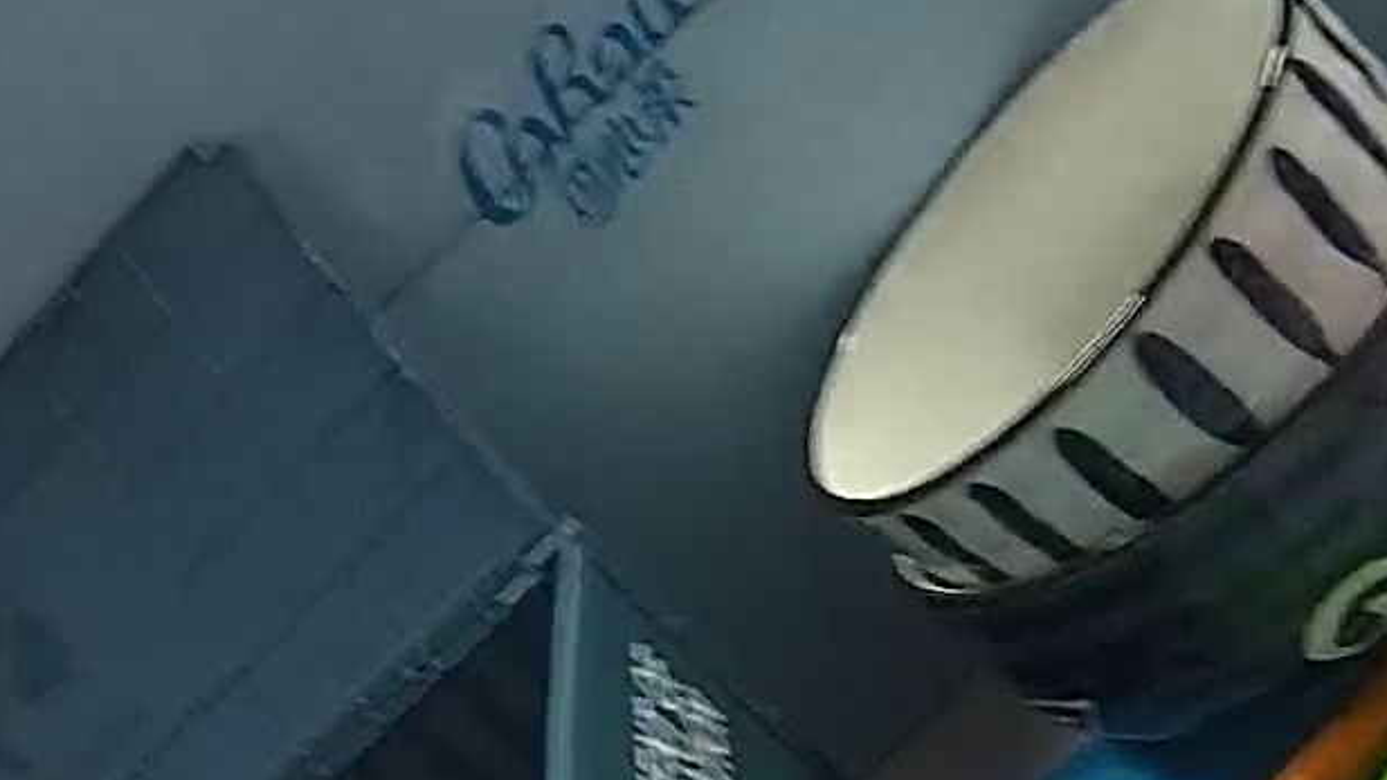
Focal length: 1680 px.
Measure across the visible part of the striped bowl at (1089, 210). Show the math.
Physical size ≈ 9.8 cm
Opposite edges: (878, 529), (1361, 46)
Apparent size = √((1361 - 878)² + (529 - 46)²) = 683 px
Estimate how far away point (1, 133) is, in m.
0.29
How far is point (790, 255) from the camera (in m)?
0.31
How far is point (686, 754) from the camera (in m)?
0.23
